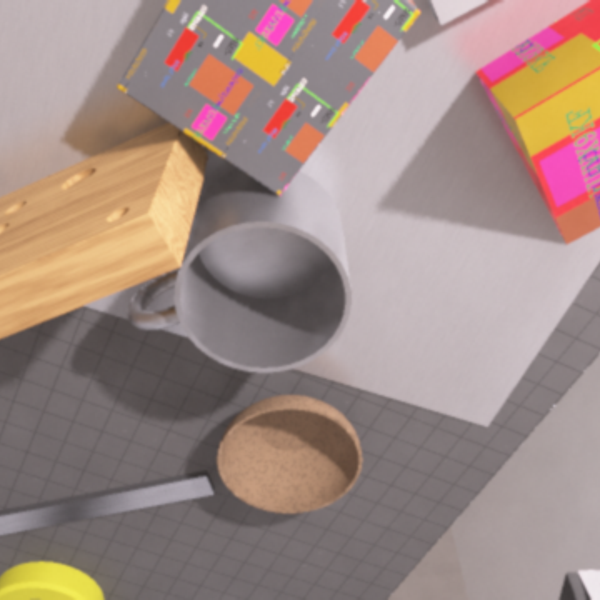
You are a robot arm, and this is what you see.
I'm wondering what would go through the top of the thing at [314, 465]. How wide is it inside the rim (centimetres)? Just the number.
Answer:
9.3
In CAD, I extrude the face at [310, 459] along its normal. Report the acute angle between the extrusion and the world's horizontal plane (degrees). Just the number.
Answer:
58
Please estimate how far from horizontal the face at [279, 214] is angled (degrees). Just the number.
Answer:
90
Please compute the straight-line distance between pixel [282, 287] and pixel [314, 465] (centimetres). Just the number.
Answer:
14.9
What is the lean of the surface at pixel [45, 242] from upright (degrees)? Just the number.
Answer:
0
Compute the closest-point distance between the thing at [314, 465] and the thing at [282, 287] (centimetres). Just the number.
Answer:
6.0
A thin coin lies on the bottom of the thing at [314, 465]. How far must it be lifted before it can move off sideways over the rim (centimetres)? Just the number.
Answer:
3.3
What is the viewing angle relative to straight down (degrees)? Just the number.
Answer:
32
